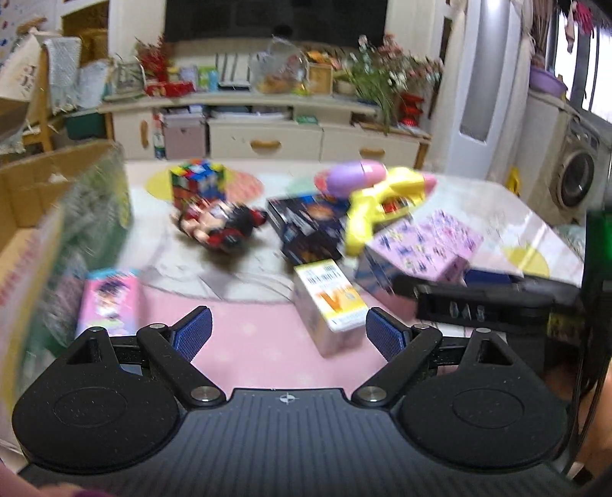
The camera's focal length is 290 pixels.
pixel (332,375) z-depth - 0.19 m
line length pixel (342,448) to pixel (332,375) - 0.15 m
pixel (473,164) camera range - 1.23 m
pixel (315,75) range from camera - 1.17 m
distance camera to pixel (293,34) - 1.12 m
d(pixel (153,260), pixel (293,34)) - 1.42 m
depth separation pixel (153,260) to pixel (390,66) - 0.94 m
